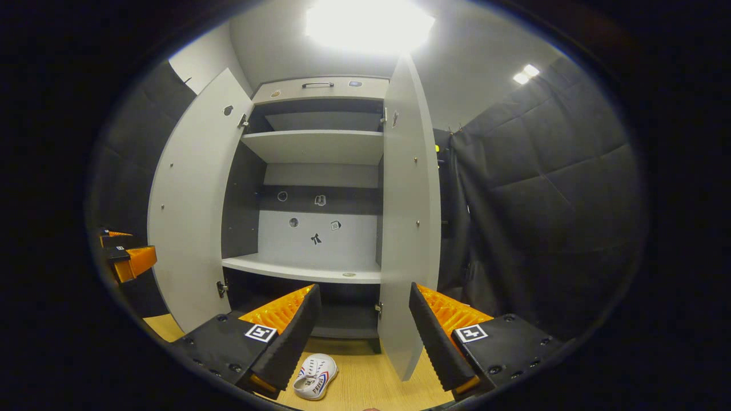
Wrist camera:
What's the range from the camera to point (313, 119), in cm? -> 63.4 centimetres, roughly.
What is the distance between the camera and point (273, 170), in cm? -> Maybe 71.9 centimetres.
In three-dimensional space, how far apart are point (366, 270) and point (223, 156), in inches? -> That's roughly 23.6 inches.
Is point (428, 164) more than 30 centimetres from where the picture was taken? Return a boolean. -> False
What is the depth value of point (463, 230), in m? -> It's about 1.051 metres away.
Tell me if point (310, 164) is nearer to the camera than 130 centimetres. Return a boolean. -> True
